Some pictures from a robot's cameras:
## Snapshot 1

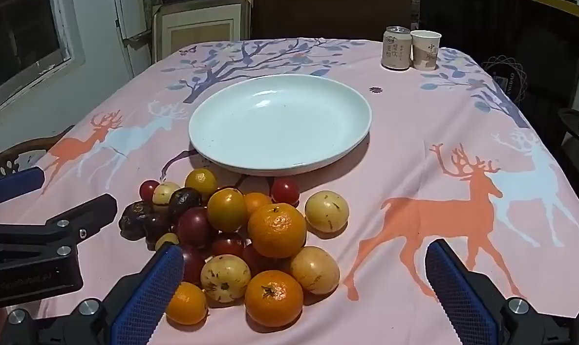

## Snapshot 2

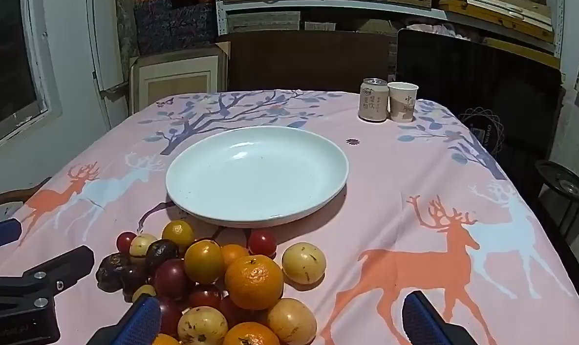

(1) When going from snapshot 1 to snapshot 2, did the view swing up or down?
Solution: up
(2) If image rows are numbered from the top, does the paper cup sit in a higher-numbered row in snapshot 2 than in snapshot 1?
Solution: yes
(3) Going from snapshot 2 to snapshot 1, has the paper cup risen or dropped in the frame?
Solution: risen
